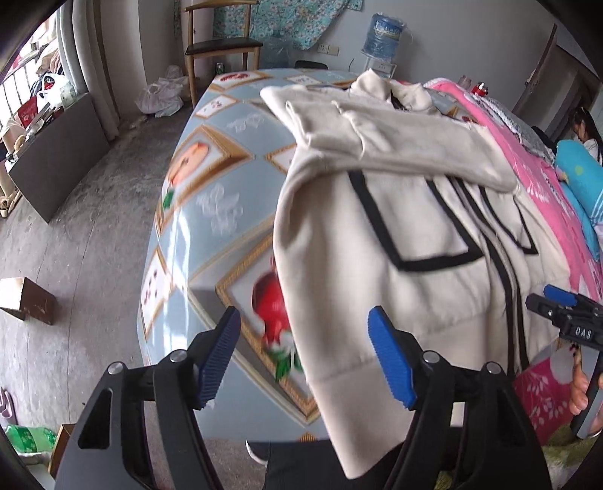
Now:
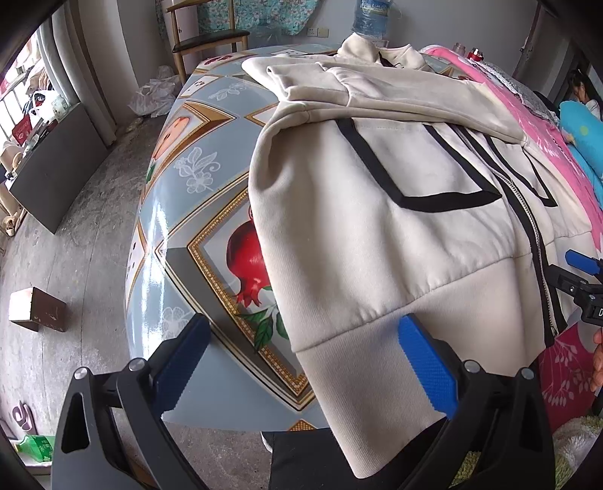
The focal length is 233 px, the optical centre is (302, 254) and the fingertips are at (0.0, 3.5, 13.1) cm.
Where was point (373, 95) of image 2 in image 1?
[383, 149]
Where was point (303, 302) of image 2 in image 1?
[317, 346]
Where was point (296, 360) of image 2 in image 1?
[308, 388]
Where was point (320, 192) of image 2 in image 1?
[332, 250]
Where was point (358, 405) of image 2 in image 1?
[353, 423]
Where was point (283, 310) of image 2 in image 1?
[300, 351]
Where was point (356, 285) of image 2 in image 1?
[358, 334]
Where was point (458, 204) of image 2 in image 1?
[445, 266]
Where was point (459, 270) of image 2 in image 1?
[438, 324]
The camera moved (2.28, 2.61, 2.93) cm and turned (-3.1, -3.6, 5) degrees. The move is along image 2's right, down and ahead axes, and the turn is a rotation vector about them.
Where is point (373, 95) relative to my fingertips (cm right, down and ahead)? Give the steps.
In image 1: (383, 149)
Lens distortion: too large to triangulate
Depth by eye ≈ 20.3 cm
Right of the camera ≈ 7.8 cm
Down from the camera ≈ -17.4 cm
From the fingertips = (right, down, depth) - fingertips = (7.8, -17.4, 20.3) - (0.0, 3.5, 13.1) = (7.8, -20.9, 7.2) cm
If I closed now, would that point be between the fingertips? no
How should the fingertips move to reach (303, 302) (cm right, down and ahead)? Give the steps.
In image 1: (317, 346)
Lens distortion: small
With the camera's turn undone = (317, 346) rotated by (3.1, 3.6, -5) degrees = (339, 330)
Shift in x = 339 - 303 = 36 px
Pixels from centre = 339 - 302 = 37 px
Depth = (focal length · move right - pixels from centre · move ahead) / shift = (233 · 2.28 - 37 · 2.93) / 36 = (531.24 - 108.41) / 36 = 422.83 / 36 = 11.7 cm
Right of the camera = (x - centre x) · depth / focal length = (303 - 302) · 11.7 / 233 = 0.1 cm
Down from the camera = (y - centre y) · depth / focal length = (302 - 254) · 11.7 / 233 = 2.4 cm
From the fingertips = (right, down, depth) - fingertips = (0.1, 2.4, 11.7) - (0.0, 3.5, 13.1) = (0.1, -1.1, -1.4) cm
If I closed now, would that point be between the fingertips? maybe
